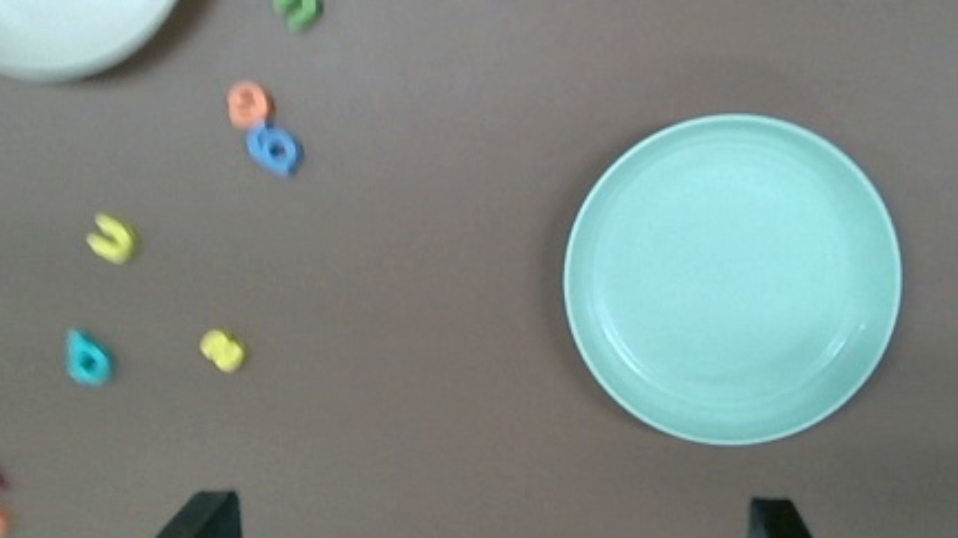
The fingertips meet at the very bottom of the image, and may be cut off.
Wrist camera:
quick check: the green plate seen at (732,279) left or right of the tool tip
[a] right [b] left
a
The green plate seen at (732,279) is how far from the camera?
[a] 356 mm [b] 531 mm [c] 239 mm
b
